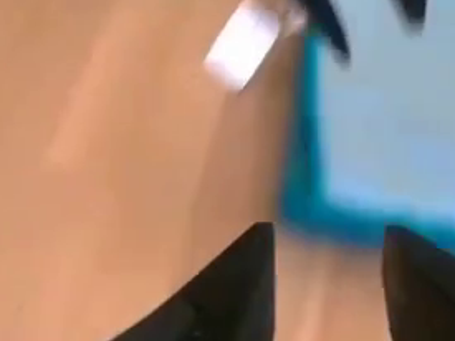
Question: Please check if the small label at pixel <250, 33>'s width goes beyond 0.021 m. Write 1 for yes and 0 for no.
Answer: 1

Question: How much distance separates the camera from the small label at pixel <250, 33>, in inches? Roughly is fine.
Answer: 16 in.

